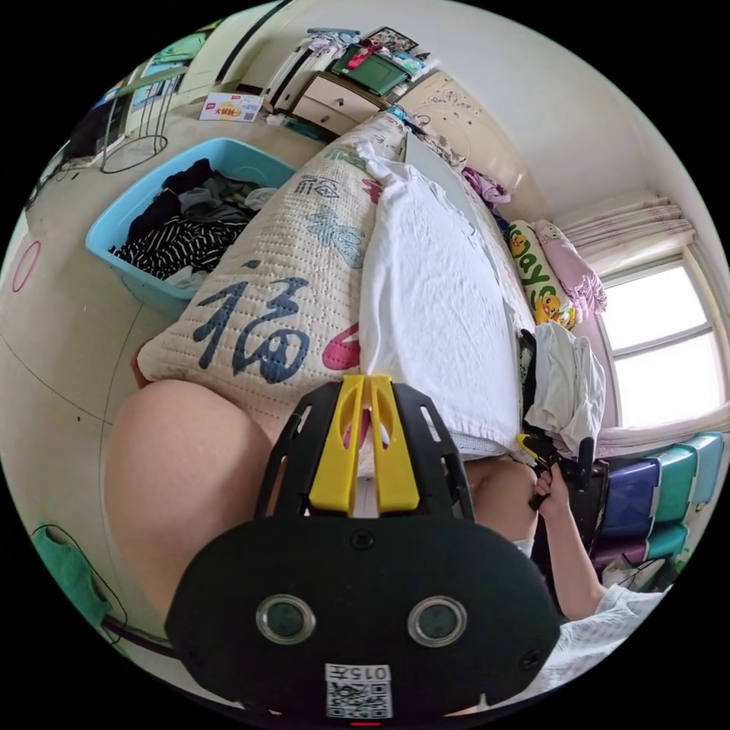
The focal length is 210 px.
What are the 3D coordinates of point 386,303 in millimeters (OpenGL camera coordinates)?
(21, 82, -241)

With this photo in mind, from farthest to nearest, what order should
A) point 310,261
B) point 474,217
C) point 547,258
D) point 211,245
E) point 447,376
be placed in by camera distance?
point 547,258, point 474,217, point 211,245, point 447,376, point 310,261

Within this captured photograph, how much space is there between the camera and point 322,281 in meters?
0.205

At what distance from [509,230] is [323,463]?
2.254 metres

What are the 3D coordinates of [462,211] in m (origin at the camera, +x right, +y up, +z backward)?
(0.368, 0.629, -0.645)

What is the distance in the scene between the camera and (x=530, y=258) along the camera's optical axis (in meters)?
1.205

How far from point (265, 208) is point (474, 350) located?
0.421 meters

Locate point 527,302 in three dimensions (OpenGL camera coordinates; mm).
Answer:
(1111, 496, -1204)

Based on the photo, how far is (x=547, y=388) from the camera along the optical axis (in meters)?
0.531

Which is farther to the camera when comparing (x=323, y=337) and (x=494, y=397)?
(x=494, y=397)

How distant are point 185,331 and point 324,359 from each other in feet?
0.437

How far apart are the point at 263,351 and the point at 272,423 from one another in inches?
2.38

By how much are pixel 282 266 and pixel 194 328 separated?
102 mm

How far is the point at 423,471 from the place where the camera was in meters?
0.069

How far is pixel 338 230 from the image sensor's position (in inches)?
9.48

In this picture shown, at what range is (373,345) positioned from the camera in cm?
21.4

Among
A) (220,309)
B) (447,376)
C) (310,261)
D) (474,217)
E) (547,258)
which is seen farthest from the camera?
(547,258)

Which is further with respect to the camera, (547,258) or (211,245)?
(547,258)

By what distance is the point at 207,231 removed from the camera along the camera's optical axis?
1.243 feet

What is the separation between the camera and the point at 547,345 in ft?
1.889

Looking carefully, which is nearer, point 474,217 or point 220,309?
point 220,309

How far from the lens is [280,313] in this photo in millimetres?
173

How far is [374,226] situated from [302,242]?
14.9 cm
